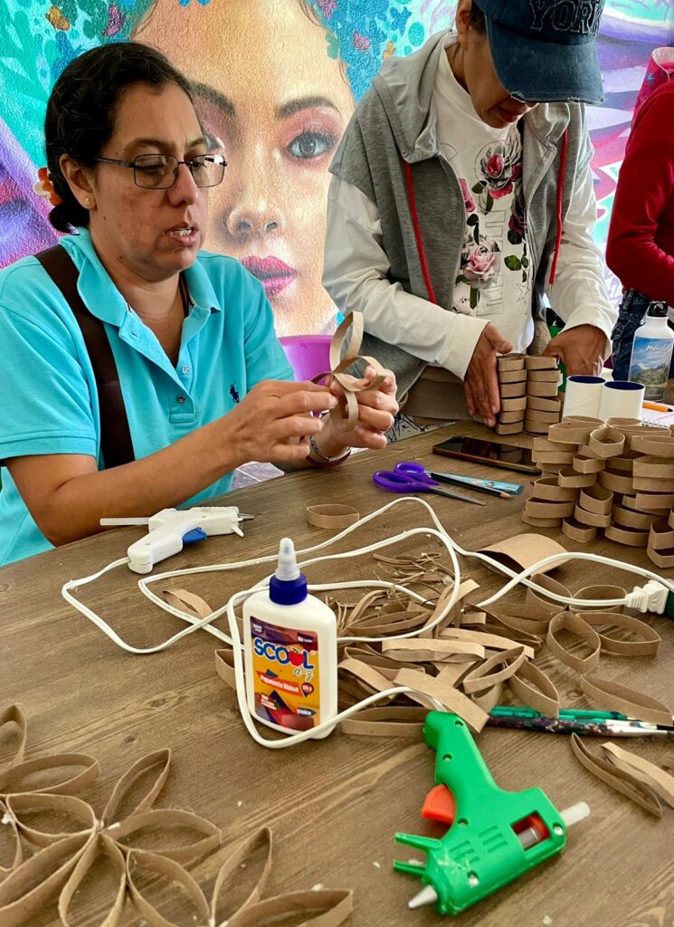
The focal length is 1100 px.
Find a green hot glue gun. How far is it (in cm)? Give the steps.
Pixel: (479, 824)
Opposite edges: (460, 719), (486, 894)
Span in the image = √((486 - 460)² + (894 - 719)²) = 177 px
Physical span ≈ 11.3 cm
Distance from the camera = focal length · physical span / span in the image = 1100 · 11.3 / 177 = 70.2 cm
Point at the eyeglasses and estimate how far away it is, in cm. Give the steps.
Pixel: (169, 169)
Opposite edges: (95, 159), (224, 170)
Span in the image = √((224 - 95)² + (170 - 159)²) = 129 px
Physical span ≈ 14.4 cm
Distance from the camera = focal length · physical span / span in the image = 1100 · 14.4 / 129 = 122.8 cm
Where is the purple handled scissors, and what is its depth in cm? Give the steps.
Pixel: (415, 482)
Opposite edges: (374, 473), (486, 503)
Span in the image = √((486 - 374)² + (503 - 473)²) = 116 px
Physical span ≈ 13.1 cm
Distance from the camera = focal length · physical span / span in the image = 1100 · 13.1 / 116 = 124.2 cm
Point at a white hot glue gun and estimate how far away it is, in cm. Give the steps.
Pixel: (176, 531)
Opposite edges: (128, 548), (252, 516)
Span in the image = √((252 - 128)² + (548 - 516)²) = 128 px
Physical span ≈ 12.6 cm
Distance from the camera = focal length · physical span / span in the image = 1100 · 12.6 / 128 = 108.3 cm
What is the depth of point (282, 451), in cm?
112.3
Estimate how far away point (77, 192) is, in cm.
125.3
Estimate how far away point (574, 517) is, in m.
1.124
